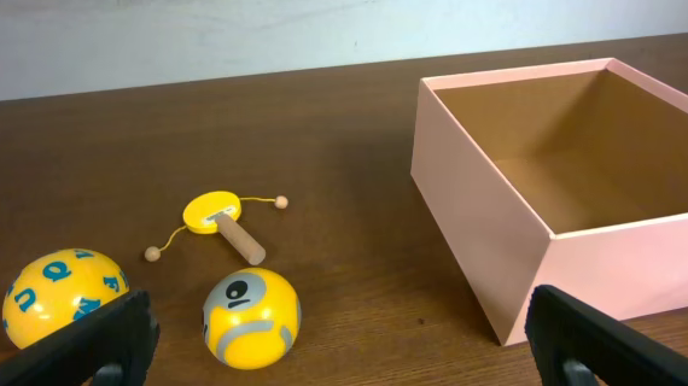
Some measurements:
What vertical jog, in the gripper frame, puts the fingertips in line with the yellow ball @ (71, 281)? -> down: 8.4 centimetres
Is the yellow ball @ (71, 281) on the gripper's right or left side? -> left
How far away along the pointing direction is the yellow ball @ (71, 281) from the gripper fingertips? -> around 10.1 centimetres
